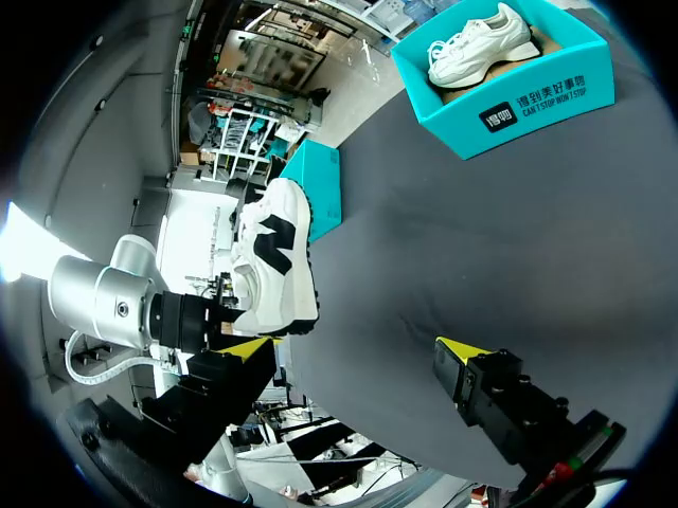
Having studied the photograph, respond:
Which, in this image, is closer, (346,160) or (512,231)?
(512,231)

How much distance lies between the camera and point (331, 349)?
0.681 metres

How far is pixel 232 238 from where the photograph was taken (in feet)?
13.721

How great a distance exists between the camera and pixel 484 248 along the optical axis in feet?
1.071

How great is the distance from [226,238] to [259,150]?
6.263ft

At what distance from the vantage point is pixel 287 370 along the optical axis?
3.332 feet

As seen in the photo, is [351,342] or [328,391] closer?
[351,342]

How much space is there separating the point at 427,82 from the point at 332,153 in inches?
17.03

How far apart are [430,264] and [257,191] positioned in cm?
374.3

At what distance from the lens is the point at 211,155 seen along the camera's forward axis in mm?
3455

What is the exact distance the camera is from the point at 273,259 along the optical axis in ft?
0.972

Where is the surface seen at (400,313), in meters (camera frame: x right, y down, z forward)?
(0.097, 0.116, 0.464)

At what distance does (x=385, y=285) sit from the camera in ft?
1.679

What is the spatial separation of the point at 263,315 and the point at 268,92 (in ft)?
11.904

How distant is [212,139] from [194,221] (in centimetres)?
192.8

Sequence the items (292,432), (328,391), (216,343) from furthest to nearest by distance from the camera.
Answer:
(292,432) > (328,391) > (216,343)

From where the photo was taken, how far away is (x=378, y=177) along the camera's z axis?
0.561m

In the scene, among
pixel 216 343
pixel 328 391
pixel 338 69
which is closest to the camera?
pixel 216 343

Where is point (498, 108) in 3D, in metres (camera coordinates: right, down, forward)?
(0.206, -0.219, 0.215)

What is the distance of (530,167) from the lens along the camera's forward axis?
254mm

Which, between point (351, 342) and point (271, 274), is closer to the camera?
point (271, 274)

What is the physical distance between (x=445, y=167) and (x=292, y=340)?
0.922 m

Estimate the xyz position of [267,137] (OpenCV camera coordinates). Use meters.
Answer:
(-1.613, -2.252, 3.388)
